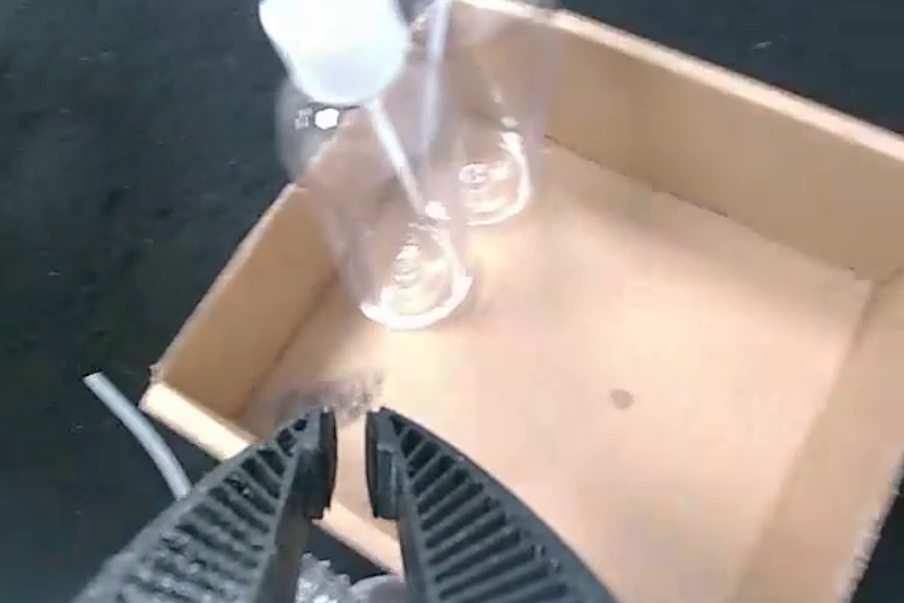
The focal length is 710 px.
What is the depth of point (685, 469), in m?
0.200
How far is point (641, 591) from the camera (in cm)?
19.2
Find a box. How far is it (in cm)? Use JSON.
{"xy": [671, 366], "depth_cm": 21.0}
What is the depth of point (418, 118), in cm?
15.1
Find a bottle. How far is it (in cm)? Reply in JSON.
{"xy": [385, 186], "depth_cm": 16.3}
